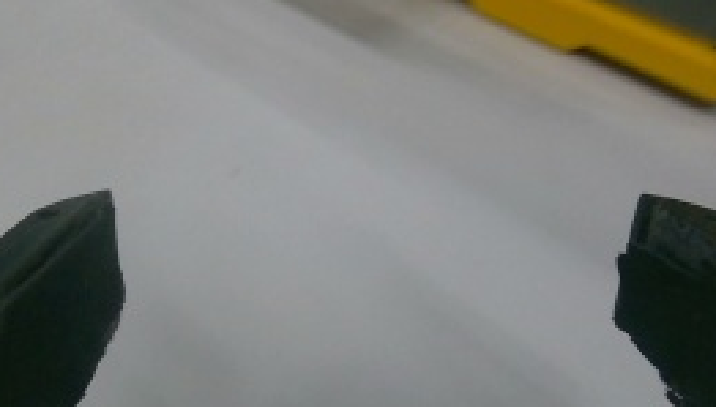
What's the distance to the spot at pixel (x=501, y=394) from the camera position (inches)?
~6.6 in
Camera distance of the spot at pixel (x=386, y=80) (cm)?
~25.7 cm
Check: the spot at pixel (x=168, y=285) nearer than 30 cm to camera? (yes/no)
Yes
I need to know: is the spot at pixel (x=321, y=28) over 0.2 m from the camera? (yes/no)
Yes
